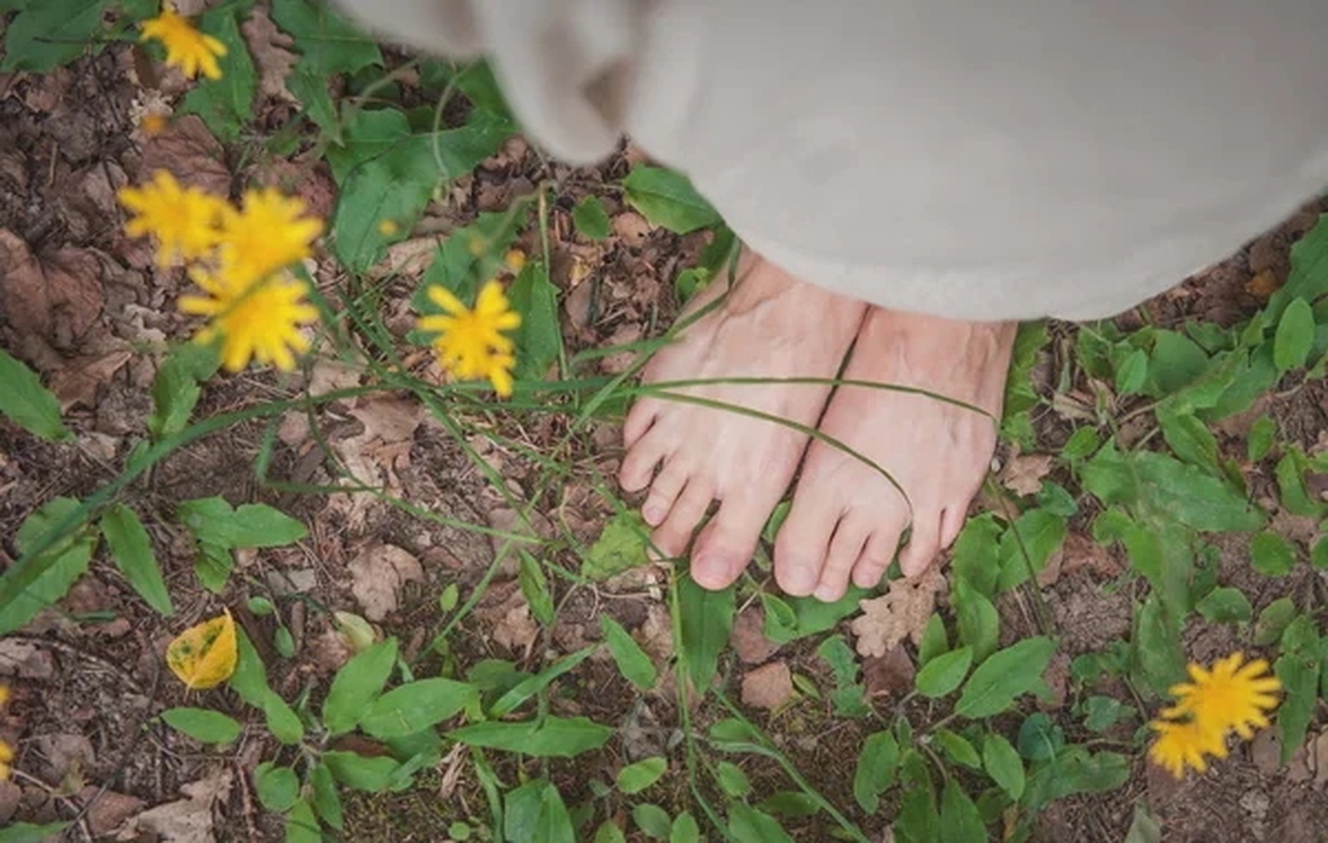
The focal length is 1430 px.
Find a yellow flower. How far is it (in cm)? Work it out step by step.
Position in the image: (253, 317)
Edges: (180, 299), (308, 341)
Span in the image = √((308 - 180)² + (341 - 299)²) = 135 px
Real span ≈ 4.5 cm
Depth = focal length × real span / span in the image = 1430 × 4.5 / 135 = 47.7 cm
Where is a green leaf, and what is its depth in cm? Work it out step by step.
Position in the image: (536, 737)
Edges: (448, 735), (611, 735)
Span in the image = 611 - 448 = 163 px
Real span ≈ 7.5 cm
Depth = focal length × real span / span in the image = 1430 × 7.5 / 163 = 65.8 cm
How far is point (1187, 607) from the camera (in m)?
0.700
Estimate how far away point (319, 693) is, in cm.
67.3
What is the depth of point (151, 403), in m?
0.671
